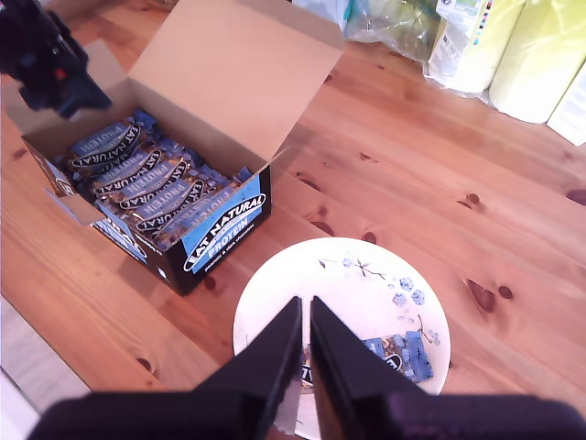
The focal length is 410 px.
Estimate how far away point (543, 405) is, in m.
0.055
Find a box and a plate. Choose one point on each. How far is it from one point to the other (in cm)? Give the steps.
Box: at (231, 71), depth ≈ 46.3 cm
Plate: at (375, 292), depth ≈ 42.3 cm
Gap in the image plane ≈ 28.6 cm
Depth gap = 46.3 - 42.3 = 4.0 cm
Distance = √(gap in the image plane² + depth gap²) = √(28.6² + 4.0²) = 28.9 cm
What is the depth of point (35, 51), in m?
0.281
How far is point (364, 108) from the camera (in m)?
0.623
